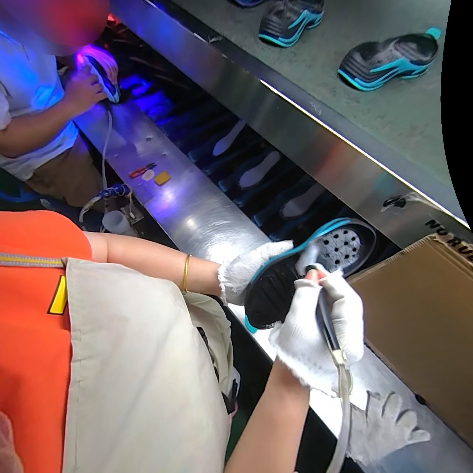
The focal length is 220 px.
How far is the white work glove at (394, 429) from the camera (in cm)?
50.6
